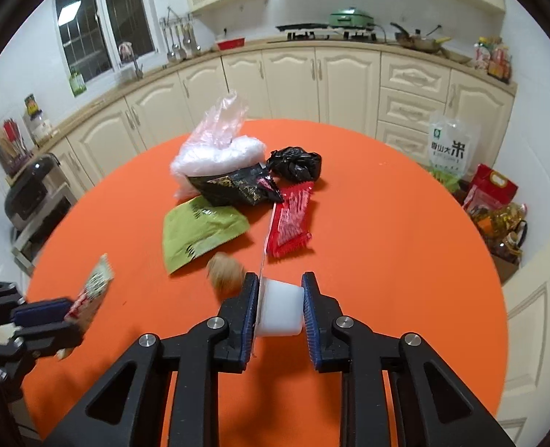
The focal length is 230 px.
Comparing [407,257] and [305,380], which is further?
[407,257]

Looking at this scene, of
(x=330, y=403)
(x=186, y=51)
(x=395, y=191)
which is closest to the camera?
(x=330, y=403)

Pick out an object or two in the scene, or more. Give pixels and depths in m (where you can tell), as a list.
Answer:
- peeled lid (260, 295): 0.106 m
- clear plastic bag (218, 152)
- rice bag (448, 144): 0.910 m
- black plastic bag (296, 163): 0.203 m
- black snack bag (236, 188): 0.179 m
- green packet (199, 232): 0.167 m

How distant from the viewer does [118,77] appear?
118.6cm

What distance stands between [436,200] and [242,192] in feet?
0.595

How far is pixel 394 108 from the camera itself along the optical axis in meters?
1.072

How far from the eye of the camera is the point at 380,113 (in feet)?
3.787

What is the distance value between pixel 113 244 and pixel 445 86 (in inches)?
56.74

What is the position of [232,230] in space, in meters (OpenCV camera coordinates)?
(-0.032, 0.005, 0.170)

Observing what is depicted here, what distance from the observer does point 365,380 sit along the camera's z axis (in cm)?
5.0

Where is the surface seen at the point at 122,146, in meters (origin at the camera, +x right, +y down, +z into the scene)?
(-0.922, -0.465, 1.079)

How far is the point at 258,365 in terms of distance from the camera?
0.111 m

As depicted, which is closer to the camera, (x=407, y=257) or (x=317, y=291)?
(x=317, y=291)

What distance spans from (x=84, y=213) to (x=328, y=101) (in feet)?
4.817

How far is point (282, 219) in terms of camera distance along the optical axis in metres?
0.173

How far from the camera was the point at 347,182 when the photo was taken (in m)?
0.206

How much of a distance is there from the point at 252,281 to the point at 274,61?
163.8 centimetres

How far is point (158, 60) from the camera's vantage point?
56.53 inches
